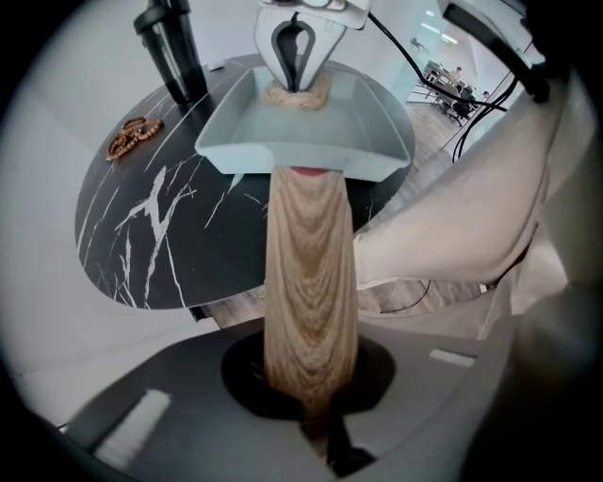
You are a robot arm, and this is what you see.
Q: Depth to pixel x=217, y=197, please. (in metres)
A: 0.11 m
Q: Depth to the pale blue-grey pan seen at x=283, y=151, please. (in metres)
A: 0.10 m
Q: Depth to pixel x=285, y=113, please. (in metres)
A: 0.14 m
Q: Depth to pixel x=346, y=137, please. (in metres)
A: 0.13 m
